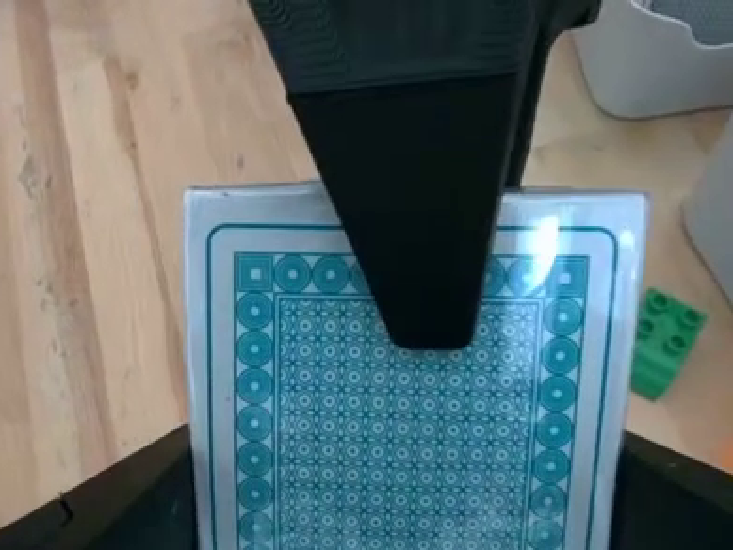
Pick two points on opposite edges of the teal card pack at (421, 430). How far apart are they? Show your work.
Real span ≈ 6.3 cm
Endpoints: (193, 430), (622, 430)
Span in the image = 622 - 193 = 429 px
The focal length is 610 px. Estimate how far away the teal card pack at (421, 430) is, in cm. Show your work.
Depth = focal length · real span / span in the image = 610 · 6.3 / 429 = 9.0 cm
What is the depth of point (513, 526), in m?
0.09
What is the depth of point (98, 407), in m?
0.34
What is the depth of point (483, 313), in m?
0.09
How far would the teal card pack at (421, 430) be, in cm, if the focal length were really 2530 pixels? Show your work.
Depth = focal length · real span / span in the image = 2530 · 6.3 / 429 = 37.2 cm
